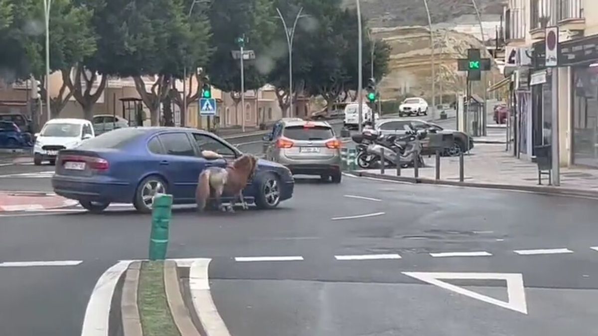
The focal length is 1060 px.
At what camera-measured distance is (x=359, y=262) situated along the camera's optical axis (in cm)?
1162

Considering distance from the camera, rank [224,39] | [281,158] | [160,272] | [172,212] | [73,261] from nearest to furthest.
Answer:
[160,272], [73,261], [172,212], [281,158], [224,39]

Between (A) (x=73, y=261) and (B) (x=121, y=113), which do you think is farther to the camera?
(B) (x=121, y=113)

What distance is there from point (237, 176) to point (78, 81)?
132 feet

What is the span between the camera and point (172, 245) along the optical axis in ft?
42.7

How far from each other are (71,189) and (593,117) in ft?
58.5

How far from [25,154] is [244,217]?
3160cm

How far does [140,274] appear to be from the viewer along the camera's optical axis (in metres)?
9.70

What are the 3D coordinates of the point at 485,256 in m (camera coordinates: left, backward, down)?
(-2.13, -12.12, 1.01)

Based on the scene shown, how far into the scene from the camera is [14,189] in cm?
2397

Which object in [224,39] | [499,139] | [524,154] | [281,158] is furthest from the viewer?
[224,39]

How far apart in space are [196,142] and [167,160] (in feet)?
2.73

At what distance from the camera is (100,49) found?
53.7 metres

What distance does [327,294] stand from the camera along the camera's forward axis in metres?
9.56

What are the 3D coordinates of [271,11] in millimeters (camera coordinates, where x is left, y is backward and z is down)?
(1977, -77438, -11391)

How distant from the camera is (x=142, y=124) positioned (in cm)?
7538

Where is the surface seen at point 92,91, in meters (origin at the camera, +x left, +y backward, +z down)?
(13.85, -71.31, -5.14)

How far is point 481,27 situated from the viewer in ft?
234

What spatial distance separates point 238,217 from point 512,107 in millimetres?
28371

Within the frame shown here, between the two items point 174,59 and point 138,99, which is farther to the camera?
point 138,99

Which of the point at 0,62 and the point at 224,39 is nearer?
the point at 0,62

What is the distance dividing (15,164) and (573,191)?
22699 mm

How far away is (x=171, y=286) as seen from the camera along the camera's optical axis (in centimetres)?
910
